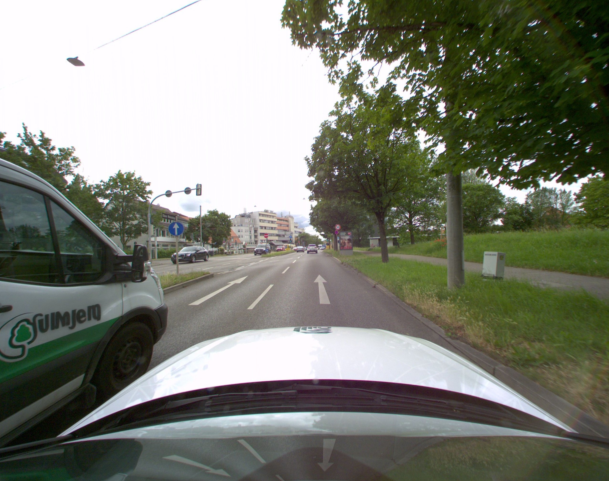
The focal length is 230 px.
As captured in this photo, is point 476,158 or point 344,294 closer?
point 476,158

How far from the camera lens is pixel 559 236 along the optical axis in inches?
401

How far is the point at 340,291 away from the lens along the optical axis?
23.0ft

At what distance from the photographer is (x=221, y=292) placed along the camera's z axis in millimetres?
7087

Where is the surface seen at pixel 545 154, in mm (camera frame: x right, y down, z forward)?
(2894, -1014, 2703)

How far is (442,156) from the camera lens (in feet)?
11.0

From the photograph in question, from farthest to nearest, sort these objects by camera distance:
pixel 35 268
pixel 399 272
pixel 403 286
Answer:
pixel 399 272, pixel 403 286, pixel 35 268

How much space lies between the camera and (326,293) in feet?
21.7

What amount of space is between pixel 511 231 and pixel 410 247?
9.37 metres

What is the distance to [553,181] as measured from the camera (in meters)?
3.30

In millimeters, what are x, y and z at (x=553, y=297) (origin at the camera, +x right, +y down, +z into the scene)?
(4865, 1104, 4418)

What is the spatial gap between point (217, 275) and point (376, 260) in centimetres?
836

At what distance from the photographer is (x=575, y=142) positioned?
3025mm

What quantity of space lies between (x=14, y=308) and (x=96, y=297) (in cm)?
61

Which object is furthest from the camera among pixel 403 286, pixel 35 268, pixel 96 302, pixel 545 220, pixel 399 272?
pixel 545 220

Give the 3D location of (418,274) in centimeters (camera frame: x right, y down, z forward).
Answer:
(363, 106, 729)

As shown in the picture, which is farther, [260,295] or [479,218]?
[479,218]

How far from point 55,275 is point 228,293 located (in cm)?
544

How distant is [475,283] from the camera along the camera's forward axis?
5.76 meters

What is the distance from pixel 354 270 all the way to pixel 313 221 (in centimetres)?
2477

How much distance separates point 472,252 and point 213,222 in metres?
51.8

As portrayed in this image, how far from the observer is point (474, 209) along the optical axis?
3992 cm

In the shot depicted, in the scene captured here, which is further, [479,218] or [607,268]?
[479,218]
